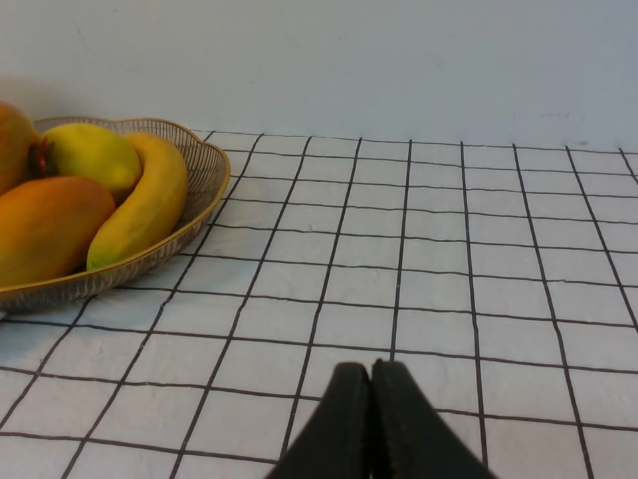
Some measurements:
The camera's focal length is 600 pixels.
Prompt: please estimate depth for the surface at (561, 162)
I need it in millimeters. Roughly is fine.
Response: 560

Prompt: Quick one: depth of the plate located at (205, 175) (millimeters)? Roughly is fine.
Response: 489

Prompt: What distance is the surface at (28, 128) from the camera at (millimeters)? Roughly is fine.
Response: 437

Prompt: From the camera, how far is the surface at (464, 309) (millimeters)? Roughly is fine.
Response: 394

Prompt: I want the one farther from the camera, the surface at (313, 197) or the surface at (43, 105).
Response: surface at (43, 105)

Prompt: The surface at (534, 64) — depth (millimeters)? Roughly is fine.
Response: 541

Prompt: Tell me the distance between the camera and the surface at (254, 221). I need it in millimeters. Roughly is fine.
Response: 492

